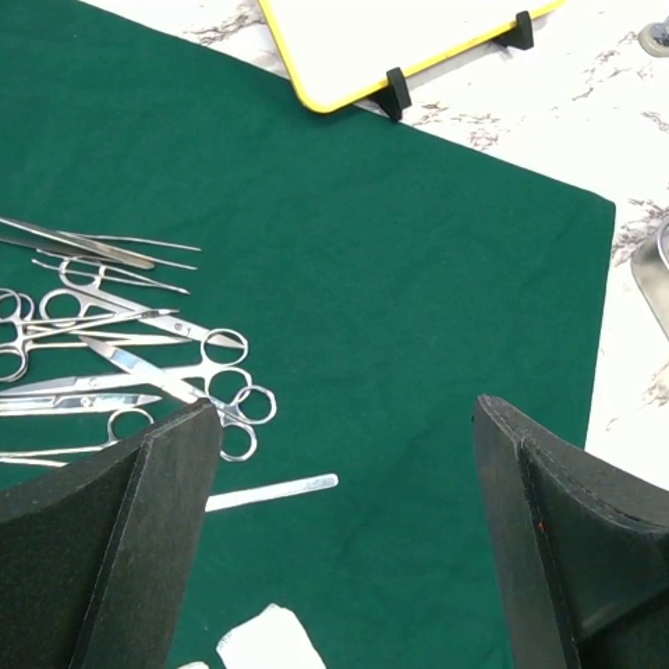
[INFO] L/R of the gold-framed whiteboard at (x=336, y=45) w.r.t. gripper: left
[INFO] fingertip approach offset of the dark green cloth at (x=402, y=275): 9.0 inches
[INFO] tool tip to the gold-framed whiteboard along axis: 14.0 inches
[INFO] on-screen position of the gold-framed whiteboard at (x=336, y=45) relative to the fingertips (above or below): above
